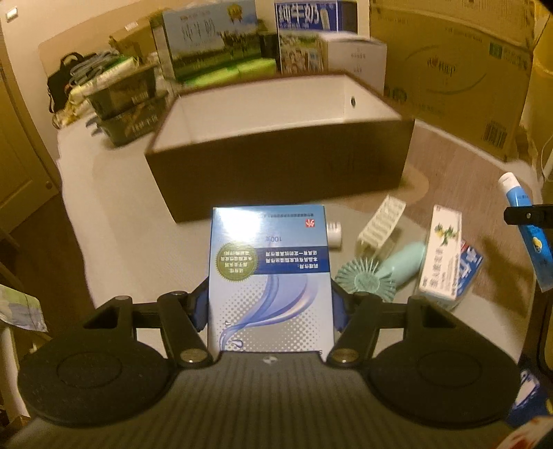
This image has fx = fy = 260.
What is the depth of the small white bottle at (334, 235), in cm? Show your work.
Actual size ≈ 3.3 cm
Edge pixels: (334, 222), (334, 250)
Apparent size = 250 - 222 = 28 px
Distance = focal length * actual size / apparent size = 260 * 3.3 / 28 = 30.6 cm
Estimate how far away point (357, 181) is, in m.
0.34
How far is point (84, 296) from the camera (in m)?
0.82
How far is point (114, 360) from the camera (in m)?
0.05
